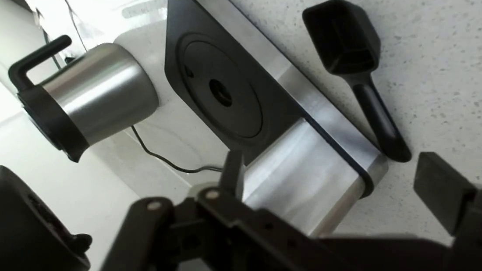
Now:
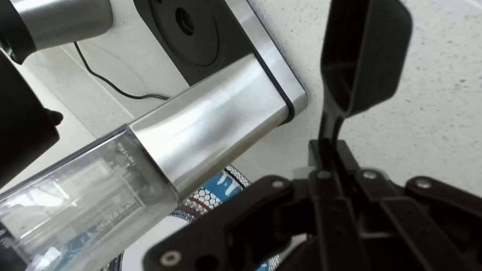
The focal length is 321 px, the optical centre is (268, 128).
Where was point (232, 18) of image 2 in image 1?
[271, 80]
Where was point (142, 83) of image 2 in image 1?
[196, 155]
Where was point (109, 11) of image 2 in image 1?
[153, 91]
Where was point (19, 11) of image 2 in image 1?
[68, 113]
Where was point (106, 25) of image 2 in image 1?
[153, 105]
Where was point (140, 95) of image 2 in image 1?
[196, 169]
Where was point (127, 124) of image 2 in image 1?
hidden
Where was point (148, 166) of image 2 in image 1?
out of view
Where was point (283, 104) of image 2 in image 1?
[355, 176]
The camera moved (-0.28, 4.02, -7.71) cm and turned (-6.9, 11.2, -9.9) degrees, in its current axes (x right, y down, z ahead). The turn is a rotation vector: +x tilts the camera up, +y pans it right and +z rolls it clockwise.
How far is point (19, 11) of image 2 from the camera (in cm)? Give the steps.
In image 1: (68, 113)
Lens distortion: small
With the camera's turn undone = (68, 113) rotated by (6.9, -11.2, 9.9) degrees = (-28, 21)
Disparity in x = -28 - 19 = -47 px
Pixels from centre = -28 - 268 = -296 px
Depth = (focal length * move right - pixels from centre * move ahead) / disparity = (321 * (-0.28) - (-296) * (-7.71)) / (-47) = (-89.88 - 2282.16) / (-47) = -2372.04 / (-47) = 50.5 cm
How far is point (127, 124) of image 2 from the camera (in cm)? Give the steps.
In image 1: hidden, so can't triangulate
Depth ~ 27.6 cm
